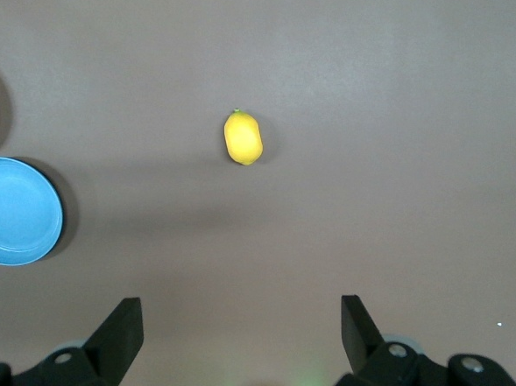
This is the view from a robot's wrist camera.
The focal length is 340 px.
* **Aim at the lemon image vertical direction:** up
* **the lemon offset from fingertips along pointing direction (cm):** 37.9
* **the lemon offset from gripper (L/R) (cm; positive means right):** -2.1
